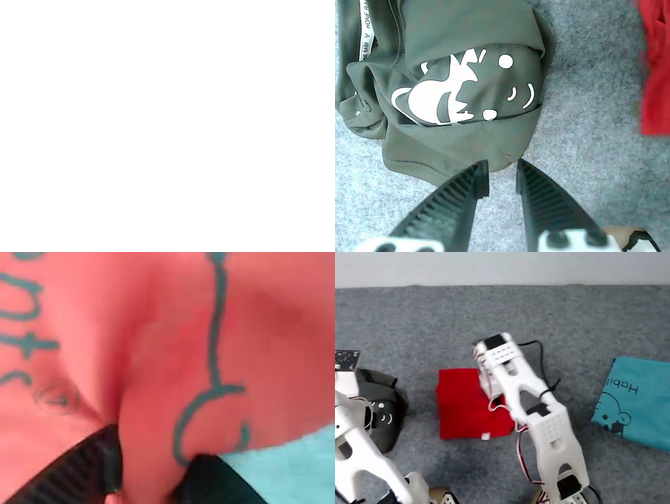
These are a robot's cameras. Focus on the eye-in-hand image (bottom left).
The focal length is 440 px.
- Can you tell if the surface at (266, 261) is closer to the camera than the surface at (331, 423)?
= yep
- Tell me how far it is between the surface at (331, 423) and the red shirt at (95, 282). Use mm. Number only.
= 78
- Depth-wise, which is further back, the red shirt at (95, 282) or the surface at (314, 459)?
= surface at (314, 459)
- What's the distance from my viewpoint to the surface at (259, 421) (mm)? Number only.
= 123
